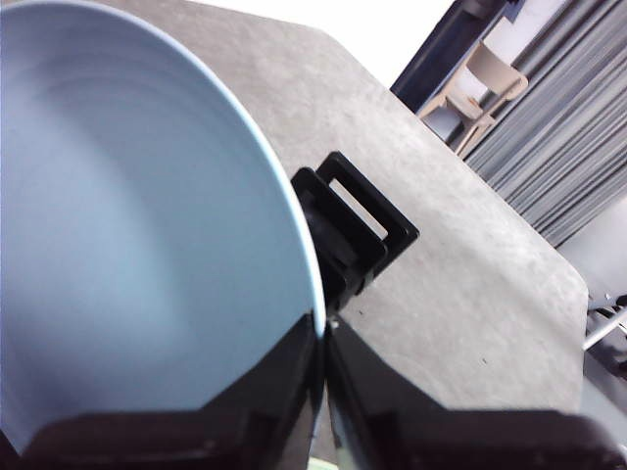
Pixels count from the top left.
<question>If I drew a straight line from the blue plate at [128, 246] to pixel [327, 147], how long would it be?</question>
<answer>about 48.0 cm</answer>
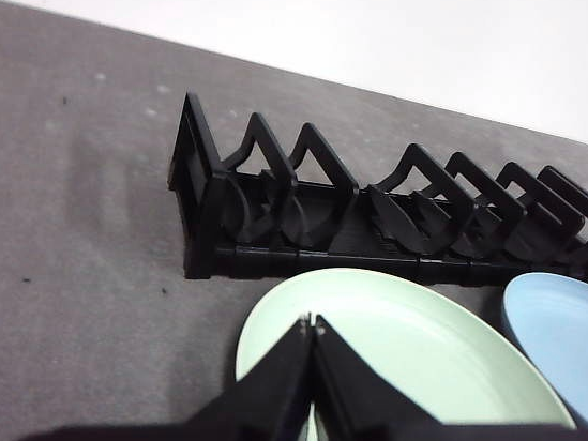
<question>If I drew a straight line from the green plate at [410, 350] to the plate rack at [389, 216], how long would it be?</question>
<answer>about 14.3 cm</answer>
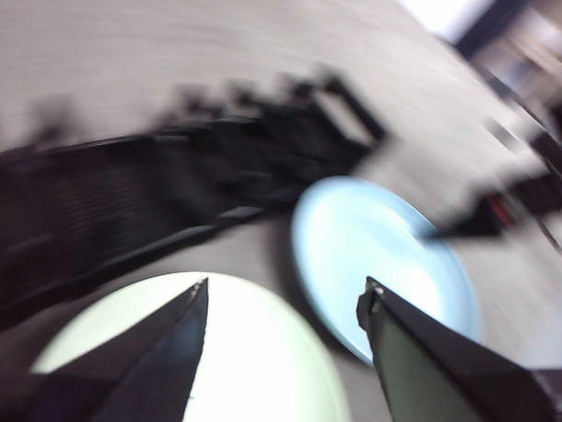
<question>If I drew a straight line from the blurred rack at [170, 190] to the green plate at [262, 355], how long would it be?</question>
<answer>about 15.4 cm</answer>
